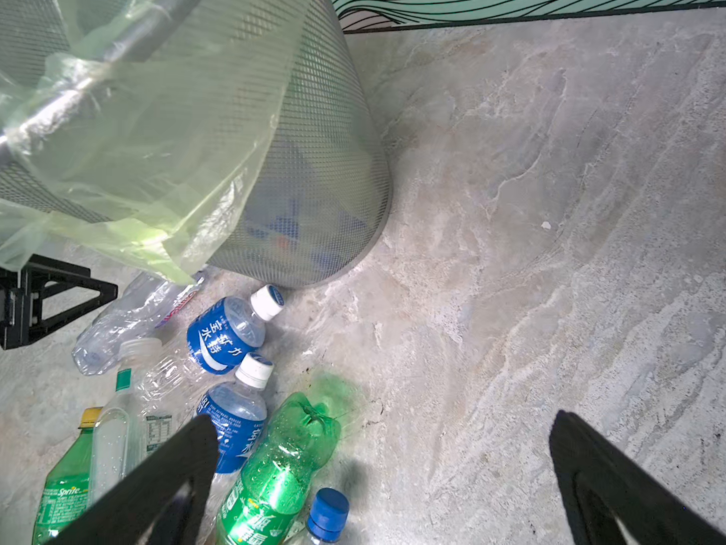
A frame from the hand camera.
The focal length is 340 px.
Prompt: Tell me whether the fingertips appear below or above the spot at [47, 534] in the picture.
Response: In the picture, the fingertips are above the spot at [47, 534].

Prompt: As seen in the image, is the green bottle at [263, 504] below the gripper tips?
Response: Yes.

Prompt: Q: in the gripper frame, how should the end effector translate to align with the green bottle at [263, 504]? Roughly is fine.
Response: Shift 9 cm left and 21 cm down.

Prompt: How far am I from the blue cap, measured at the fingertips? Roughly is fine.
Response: Around 23 cm, I'd say.

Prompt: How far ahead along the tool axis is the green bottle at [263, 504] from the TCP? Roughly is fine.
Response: Something like 9 cm.

